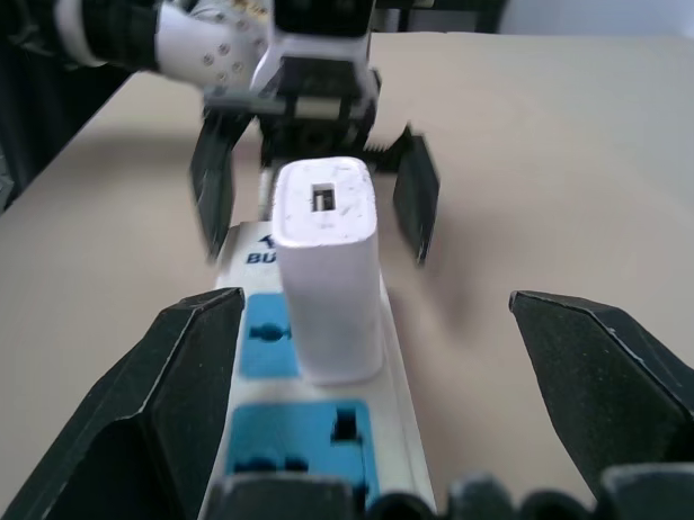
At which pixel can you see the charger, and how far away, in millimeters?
(x=325, y=259), 100 mm
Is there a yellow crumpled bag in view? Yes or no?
No
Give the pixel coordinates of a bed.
Not in view
